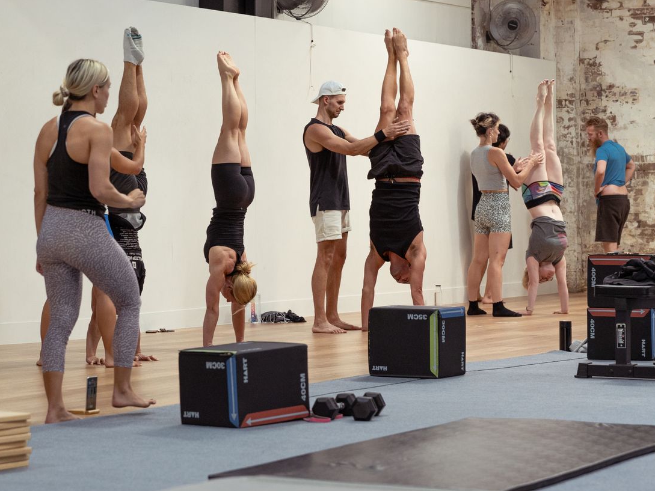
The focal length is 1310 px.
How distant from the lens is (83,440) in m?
4.48

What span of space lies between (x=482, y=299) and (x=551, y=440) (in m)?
6.99

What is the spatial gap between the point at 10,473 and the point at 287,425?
1.18 m

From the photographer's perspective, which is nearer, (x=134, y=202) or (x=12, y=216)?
(x=134, y=202)

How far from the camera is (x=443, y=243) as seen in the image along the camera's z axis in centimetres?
1202

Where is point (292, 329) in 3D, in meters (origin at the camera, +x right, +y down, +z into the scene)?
(-0.24, 0.58, 9.12)

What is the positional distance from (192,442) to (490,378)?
2093 mm

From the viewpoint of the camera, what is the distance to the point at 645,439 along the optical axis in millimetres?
4192

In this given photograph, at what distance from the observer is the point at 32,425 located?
4.86m

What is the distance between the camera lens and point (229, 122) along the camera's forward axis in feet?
23.5

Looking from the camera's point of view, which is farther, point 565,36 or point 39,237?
point 565,36

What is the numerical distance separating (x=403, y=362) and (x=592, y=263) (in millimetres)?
1893

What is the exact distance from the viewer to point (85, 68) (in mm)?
4866

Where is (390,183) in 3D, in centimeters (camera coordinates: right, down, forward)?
(42, -42, 882)

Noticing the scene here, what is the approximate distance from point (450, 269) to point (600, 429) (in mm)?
7717

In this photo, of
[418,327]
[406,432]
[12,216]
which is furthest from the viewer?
[12,216]

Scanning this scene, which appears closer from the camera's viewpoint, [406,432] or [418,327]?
[406,432]

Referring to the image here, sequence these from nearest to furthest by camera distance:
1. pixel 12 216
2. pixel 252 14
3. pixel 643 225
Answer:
pixel 12 216 < pixel 252 14 < pixel 643 225

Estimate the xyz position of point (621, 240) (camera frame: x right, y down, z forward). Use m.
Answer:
(3.04, -0.06, 13.51)

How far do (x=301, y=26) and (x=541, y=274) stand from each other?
2.80 meters

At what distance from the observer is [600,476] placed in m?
3.67

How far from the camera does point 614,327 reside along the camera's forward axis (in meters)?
6.61

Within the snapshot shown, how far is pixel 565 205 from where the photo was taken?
13.8 m
